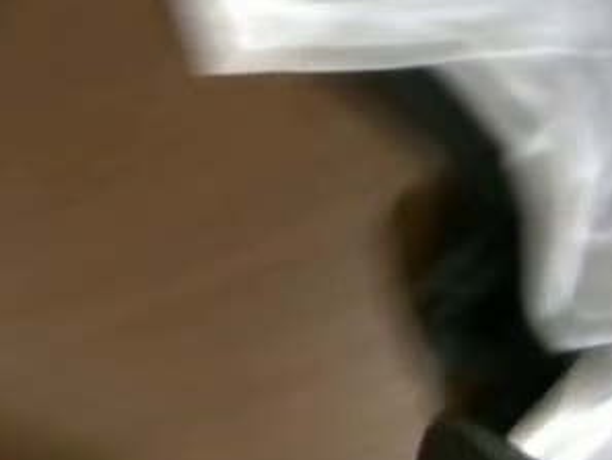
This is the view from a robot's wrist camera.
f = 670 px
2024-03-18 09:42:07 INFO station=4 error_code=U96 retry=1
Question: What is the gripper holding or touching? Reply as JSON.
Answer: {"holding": null, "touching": "unclear, the image is too blurred to tell"}

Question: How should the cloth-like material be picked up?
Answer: Pinch a fold gently, then lift slowly

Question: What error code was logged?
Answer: The logged error code is U96.

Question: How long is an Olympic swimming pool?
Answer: 50 metres

Question: Which one is closer to the lens, the spot located at (x=594, y=79) or point (x=394, y=141), in this image?
Answer: the spot located at (x=594, y=79)

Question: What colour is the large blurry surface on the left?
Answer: Brown

Question: Give the depth of point (x=357, y=9) relative to the camera. Use centimetres.
Answer: 21.2 cm

Question: Report the depth value at point (x=132, y=194). Use centimetres.
Answer: 23.9 cm

